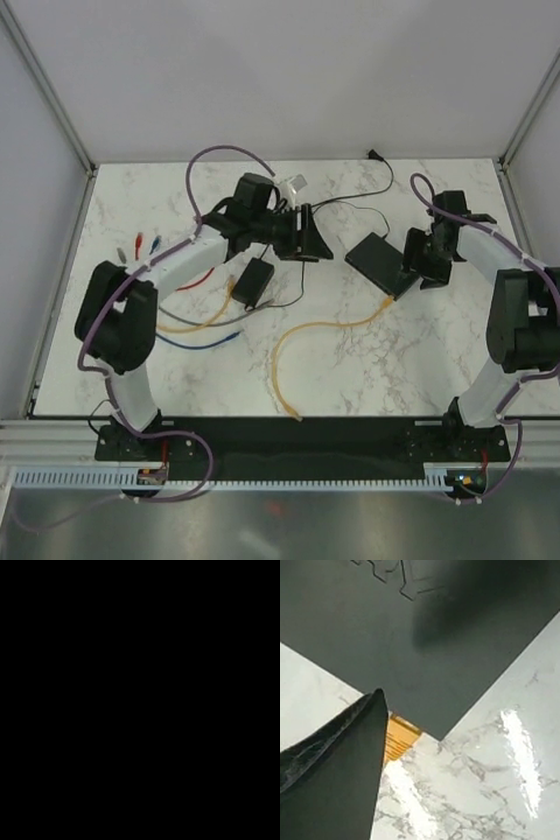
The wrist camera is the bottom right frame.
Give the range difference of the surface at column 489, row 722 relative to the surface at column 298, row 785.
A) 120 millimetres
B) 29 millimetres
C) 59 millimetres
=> A) 120 millimetres
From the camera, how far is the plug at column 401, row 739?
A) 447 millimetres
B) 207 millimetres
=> B) 207 millimetres
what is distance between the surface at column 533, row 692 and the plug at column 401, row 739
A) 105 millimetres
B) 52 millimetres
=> B) 52 millimetres
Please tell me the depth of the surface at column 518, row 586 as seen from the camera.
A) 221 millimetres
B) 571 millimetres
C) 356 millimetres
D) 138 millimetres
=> D) 138 millimetres
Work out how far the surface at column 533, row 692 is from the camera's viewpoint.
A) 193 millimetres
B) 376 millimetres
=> A) 193 millimetres
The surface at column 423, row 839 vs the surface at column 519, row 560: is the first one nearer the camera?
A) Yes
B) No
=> B) No
